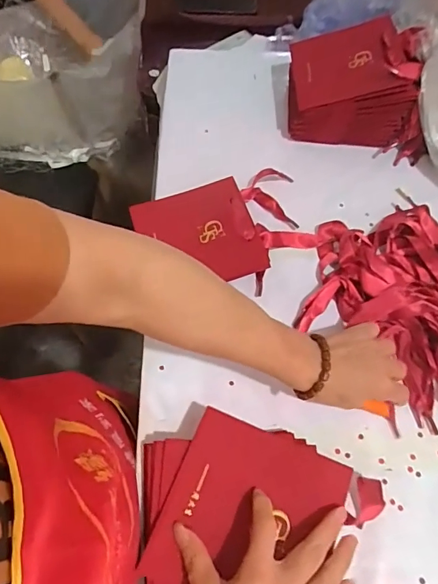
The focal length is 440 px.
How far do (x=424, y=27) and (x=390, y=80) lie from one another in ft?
0.327

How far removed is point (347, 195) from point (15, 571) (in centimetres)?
53.9

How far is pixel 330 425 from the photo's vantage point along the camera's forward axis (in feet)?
1.472

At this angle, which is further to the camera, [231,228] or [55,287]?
[231,228]

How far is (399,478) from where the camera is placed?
0.427m

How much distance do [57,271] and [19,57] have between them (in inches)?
50.26

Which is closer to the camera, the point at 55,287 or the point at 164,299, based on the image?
the point at 55,287

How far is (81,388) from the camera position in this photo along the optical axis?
46.9 centimetres

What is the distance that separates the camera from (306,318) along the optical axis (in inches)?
19.47

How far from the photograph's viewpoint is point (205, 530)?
359mm

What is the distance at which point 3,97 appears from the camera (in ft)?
3.107

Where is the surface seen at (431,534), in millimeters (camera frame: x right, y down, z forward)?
(195, 222, 406)

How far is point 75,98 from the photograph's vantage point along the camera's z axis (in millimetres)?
1066

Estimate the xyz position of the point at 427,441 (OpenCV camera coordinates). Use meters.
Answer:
(0.210, 0.150, 0.443)

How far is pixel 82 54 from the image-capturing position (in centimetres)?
142.8

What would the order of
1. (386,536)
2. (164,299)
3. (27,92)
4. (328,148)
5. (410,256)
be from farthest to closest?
(27,92) > (328,148) > (410,256) > (386,536) > (164,299)

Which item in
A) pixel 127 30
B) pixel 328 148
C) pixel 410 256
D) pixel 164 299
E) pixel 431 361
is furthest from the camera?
pixel 127 30

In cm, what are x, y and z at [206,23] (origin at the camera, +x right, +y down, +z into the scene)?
(-2.5, -52.3, 84.9)

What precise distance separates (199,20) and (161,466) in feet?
2.733

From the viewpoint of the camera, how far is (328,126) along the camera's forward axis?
59.7cm

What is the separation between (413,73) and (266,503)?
516 millimetres

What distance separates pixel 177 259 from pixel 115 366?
42.60 inches

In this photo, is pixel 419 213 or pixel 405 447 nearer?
pixel 405 447
